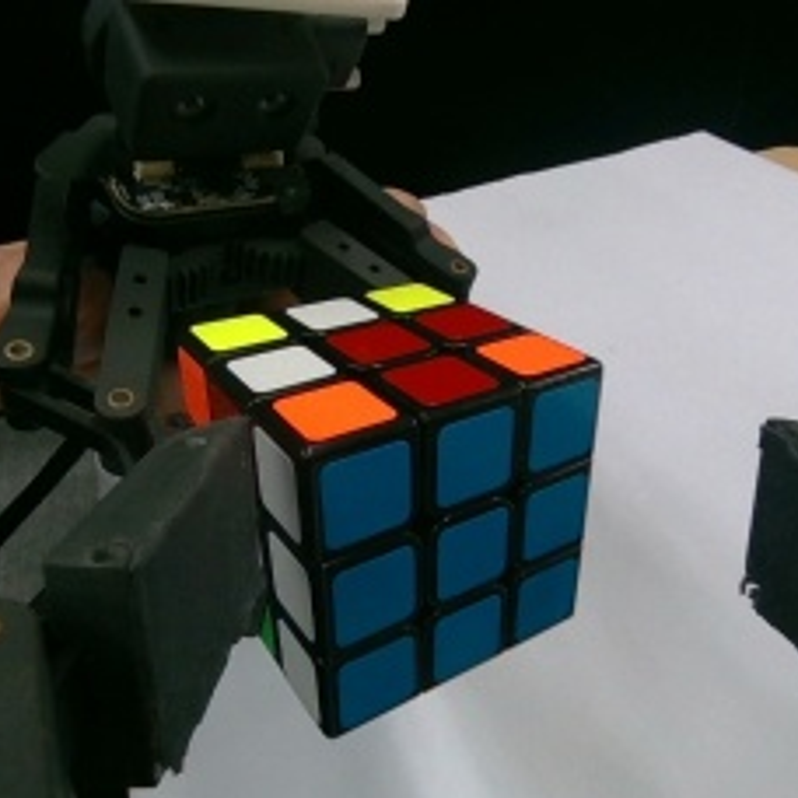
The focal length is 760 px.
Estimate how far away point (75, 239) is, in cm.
17.0
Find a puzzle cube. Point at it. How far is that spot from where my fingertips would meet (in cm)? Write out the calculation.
Where the fingertips would meet: pixel (502, 478), depth: about 11.2 cm
Puzzle cube: pixel (421, 407), depth: about 11.7 cm
Ahead = object depth - fingertip depth = 11.7 - 11.2 = 0.5 cm
Right of the fingertips: about -1.2 cm
Down from the fingertips: about -1.0 cm
Straight-line distance = sqrt(ahead^2 + right^2 + down^2) = sqrt(0.5^2 + (-1.2)^2 + (-1.0)^2) = 1.6 cm
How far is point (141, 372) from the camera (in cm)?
15.0
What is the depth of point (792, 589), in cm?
8.7
